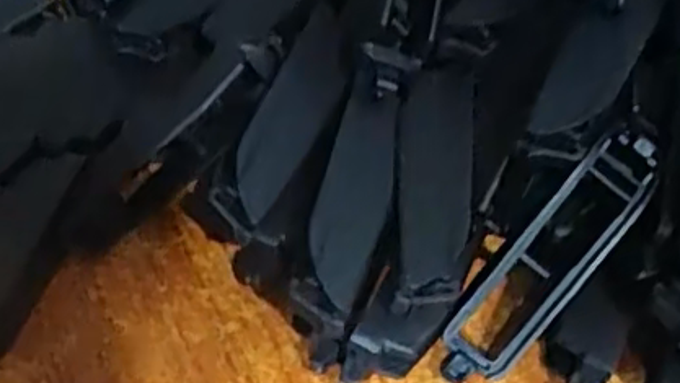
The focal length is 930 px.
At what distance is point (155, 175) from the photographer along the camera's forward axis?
259 millimetres

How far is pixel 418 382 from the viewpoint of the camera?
0.23 meters

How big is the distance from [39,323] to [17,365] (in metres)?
0.01

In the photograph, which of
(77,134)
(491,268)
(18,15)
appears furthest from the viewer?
(18,15)

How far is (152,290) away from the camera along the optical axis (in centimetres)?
24.3

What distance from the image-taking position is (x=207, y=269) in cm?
24.6

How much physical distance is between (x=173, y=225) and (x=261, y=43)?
0.181 feet

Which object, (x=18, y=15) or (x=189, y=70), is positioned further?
(x=18, y=15)

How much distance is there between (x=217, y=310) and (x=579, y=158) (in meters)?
0.10

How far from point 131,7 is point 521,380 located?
0.473ft

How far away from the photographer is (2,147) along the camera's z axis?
0.811 ft

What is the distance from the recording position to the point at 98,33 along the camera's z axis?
25.8cm

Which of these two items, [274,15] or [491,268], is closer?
[491,268]

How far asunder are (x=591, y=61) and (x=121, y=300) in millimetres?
132

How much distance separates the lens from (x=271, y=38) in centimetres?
25.0

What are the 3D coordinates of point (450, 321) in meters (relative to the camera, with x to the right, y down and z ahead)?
(0.026, 0.031, 0.224)

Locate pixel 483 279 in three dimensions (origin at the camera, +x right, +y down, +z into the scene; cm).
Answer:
(3.4, 2.1, 22.5)

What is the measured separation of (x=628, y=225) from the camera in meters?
0.23

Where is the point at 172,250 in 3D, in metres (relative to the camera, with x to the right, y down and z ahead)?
(-0.045, 0.016, 0.250)

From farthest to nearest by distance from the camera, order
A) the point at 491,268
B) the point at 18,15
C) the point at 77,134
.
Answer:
the point at 18,15 > the point at 77,134 > the point at 491,268

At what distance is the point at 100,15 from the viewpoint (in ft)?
0.84

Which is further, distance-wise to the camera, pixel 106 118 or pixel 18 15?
pixel 18 15

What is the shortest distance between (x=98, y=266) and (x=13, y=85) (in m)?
0.06
